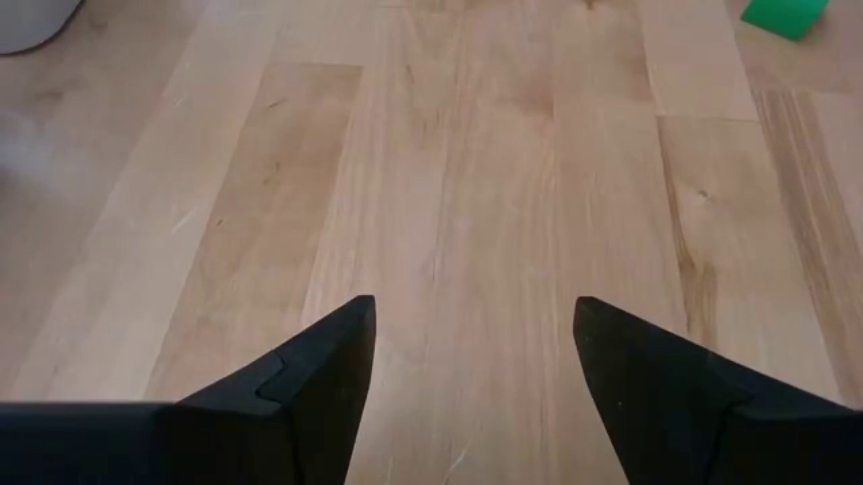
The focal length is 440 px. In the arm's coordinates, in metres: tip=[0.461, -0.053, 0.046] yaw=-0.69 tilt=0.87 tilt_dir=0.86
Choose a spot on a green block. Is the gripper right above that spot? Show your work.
Green block: at (796, 19)
Where the gripper would land: (462, 371)
Error right in the image ≈ 0.170 m
Error up in the image ≈ 0.168 m
Image right, in the arm's axes = (cos(yaw), sin(yaw)) = (cos(-0.69), sin(-0.69)) = (0.771, -0.637)
Image up, in the arm's axes = (-sin(yaw), cos(yaw)) = (0.637, 0.771)
Move = error right * image right + error up * image up = 0.170 * (0.771, -0.637) + 0.168 * (0.637, 0.771) = (0.238, 0.021) m
New position = tip + move = (0.461, -0.053) + (0.238, 0.021) = (0.699, -0.032) m
Distance to move = sqrt(0.238^2 + 0.021^2) = 0.239 m
Lined up (within 0.02 m)? 0.239 >= 0.02, so no
